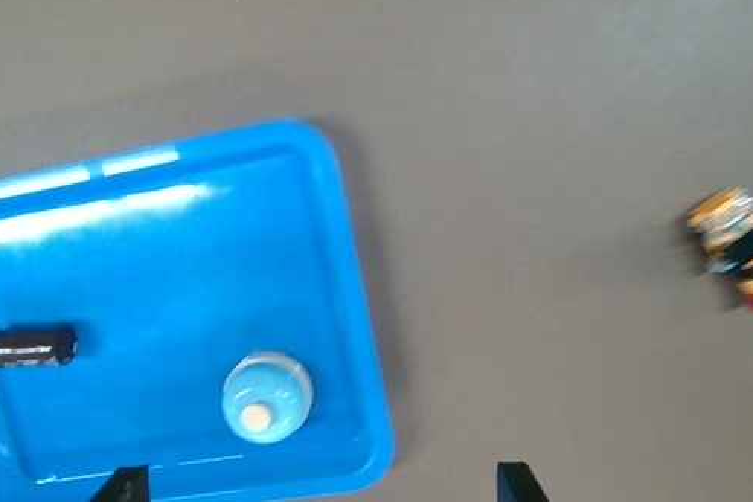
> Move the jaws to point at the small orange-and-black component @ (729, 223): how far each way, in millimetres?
241 to the right; 59 up
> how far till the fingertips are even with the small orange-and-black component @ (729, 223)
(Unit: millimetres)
205
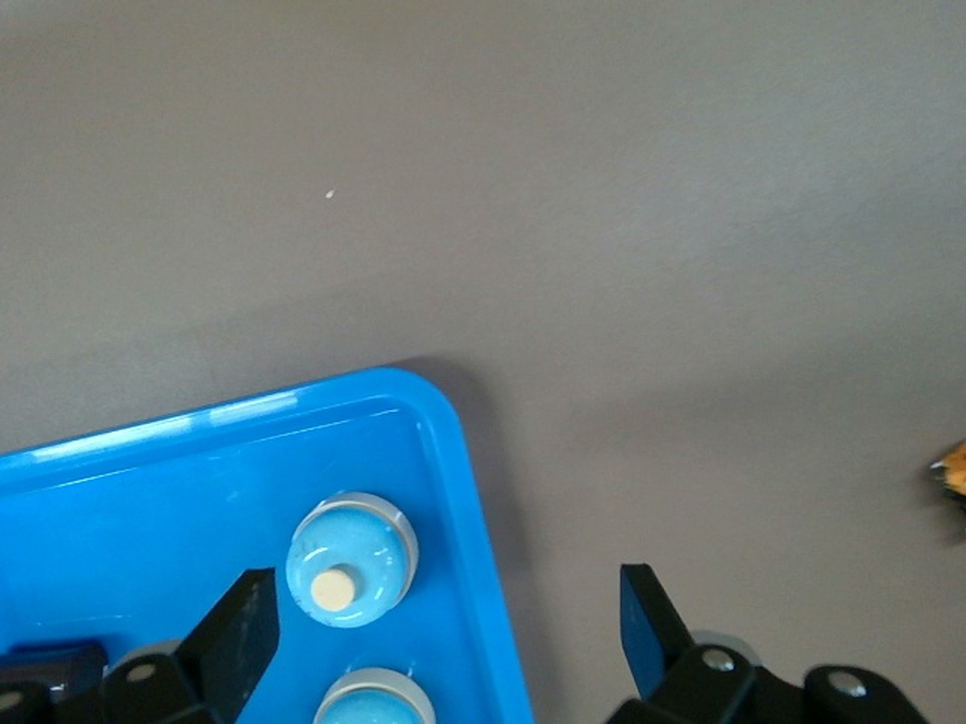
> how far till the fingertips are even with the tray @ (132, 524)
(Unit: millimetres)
148
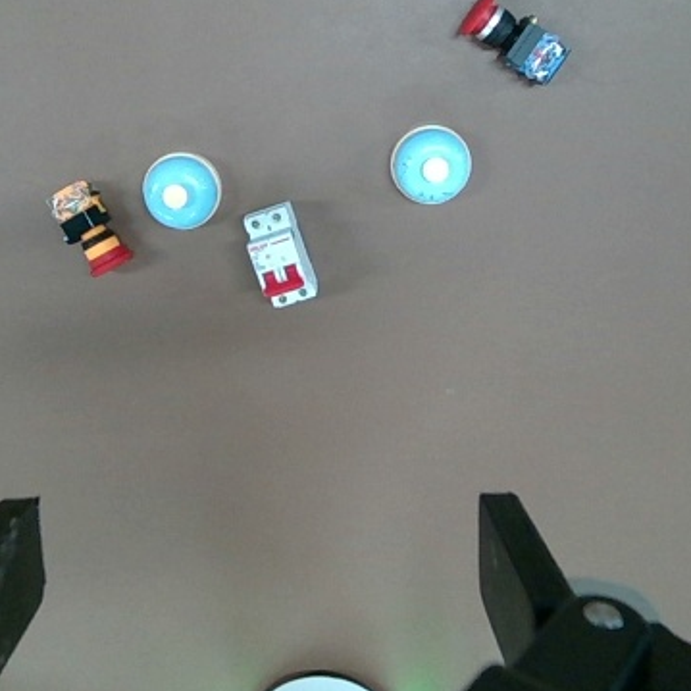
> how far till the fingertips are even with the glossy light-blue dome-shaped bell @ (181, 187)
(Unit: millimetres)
431
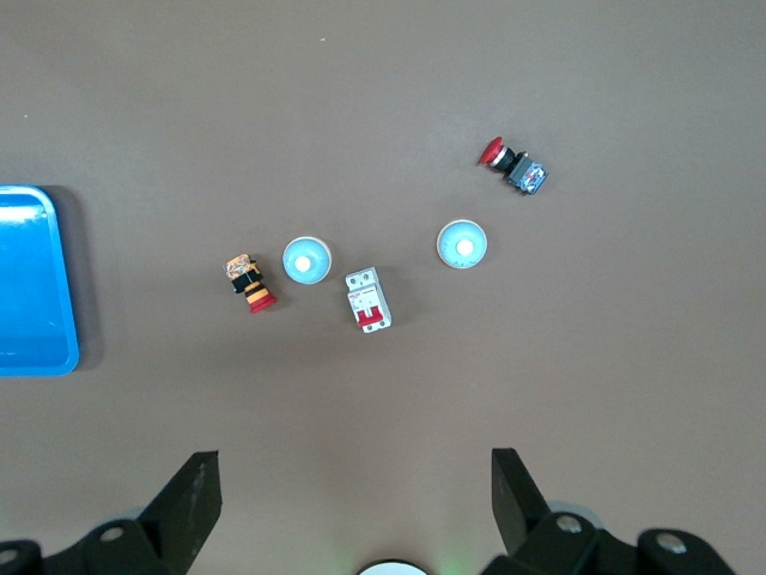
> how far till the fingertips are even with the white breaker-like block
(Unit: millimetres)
408
